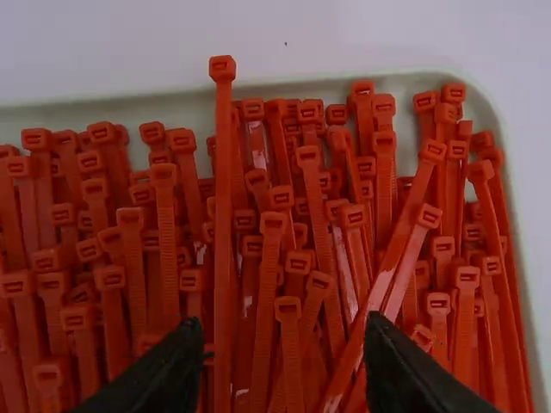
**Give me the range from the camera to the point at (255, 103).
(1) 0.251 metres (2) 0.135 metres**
2

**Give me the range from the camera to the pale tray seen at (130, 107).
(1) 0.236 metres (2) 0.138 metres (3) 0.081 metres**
2

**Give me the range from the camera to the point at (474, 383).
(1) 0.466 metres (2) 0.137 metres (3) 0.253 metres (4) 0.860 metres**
2

